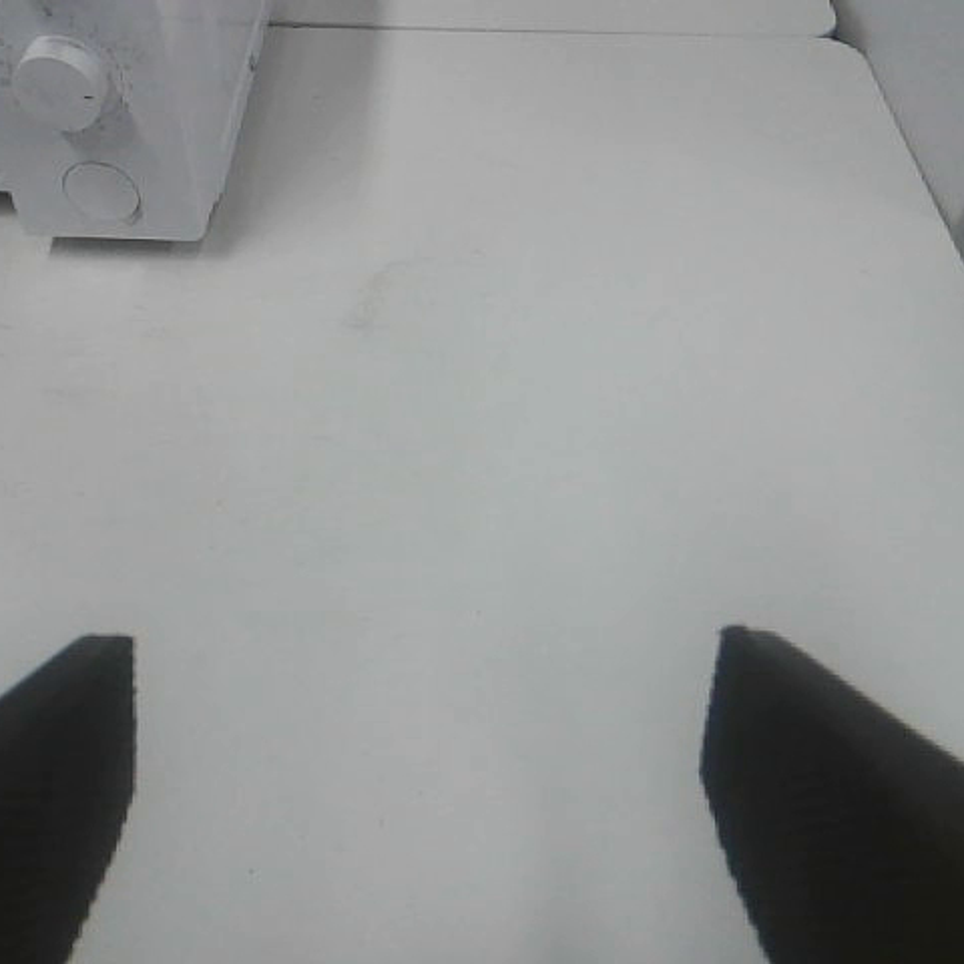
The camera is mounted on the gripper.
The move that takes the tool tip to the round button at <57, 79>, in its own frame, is 6 inches to the left, 2 inches up and 14 inches forward.
